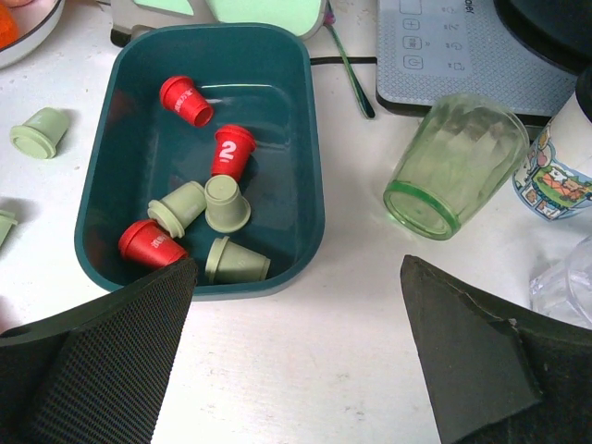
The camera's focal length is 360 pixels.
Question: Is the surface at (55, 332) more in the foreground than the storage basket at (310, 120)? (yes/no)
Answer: Yes.

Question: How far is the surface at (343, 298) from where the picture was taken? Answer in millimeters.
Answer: Approximately 282 millimeters.

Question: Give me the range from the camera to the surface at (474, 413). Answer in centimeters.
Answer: Approximately 8.9 centimeters.

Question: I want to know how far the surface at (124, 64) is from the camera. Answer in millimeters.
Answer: Approximately 302 millimeters.

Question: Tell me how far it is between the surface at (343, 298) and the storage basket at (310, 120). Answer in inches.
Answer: Approximately 5.4 inches.

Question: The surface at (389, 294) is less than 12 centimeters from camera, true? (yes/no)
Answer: No.

